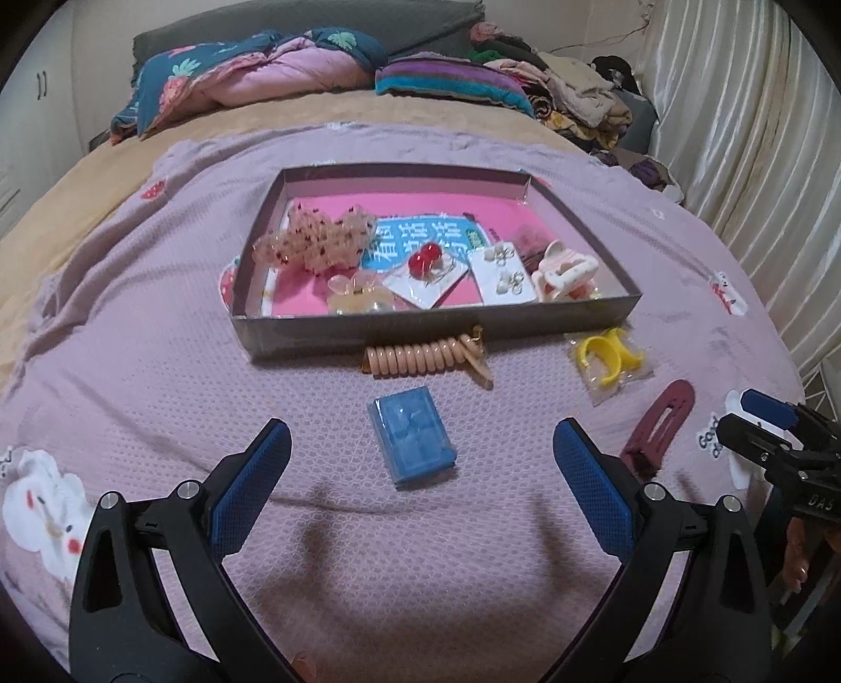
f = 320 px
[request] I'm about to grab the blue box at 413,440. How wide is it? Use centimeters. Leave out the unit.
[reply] 3.2
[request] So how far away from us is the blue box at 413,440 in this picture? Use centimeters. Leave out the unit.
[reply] 14.4
